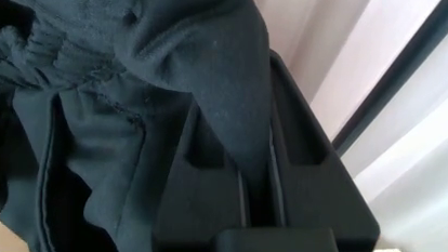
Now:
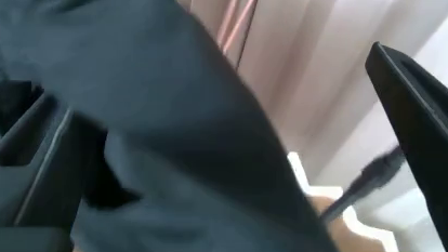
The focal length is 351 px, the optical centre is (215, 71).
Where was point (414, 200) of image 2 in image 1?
[362, 180]
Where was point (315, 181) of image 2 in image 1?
hidden
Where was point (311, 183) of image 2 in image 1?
hidden
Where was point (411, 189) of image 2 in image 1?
[358, 170]
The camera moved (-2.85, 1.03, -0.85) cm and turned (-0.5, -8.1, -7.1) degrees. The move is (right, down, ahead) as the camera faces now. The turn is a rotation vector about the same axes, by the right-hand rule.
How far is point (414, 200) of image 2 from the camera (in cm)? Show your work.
Same point in image 1: (362, 180)
Lens distortion: small
Corrected for the turn = (362, 180) rotated by (0.5, 8.1, 7.1) degrees = (408, 206)
Parallax in x = 408 − 414 = -6 px, too small to triangulate
Depth by eye ≈ 101.4 cm
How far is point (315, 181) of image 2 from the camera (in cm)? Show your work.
Same point in image 1: hidden, so can't triangulate
Depth by eye ≈ 129.9 cm
